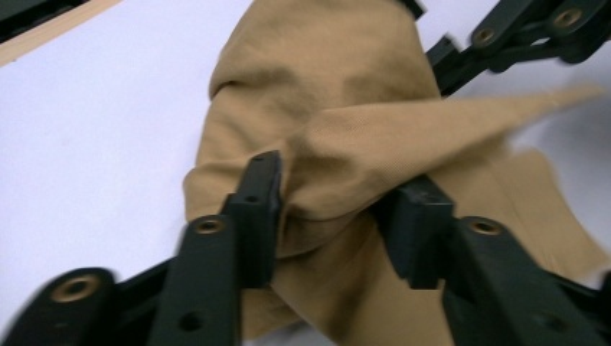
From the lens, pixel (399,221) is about 3.0 inches away.
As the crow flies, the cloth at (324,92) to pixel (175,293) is 2.8 inches.
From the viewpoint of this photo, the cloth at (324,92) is 3.8 inches away.
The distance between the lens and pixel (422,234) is 2.7 inches.
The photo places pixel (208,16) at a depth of 12.1 inches.
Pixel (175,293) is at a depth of 1.9 inches.
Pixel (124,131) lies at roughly 8.8 inches from the camera.
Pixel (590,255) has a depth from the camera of 5.9 inches.
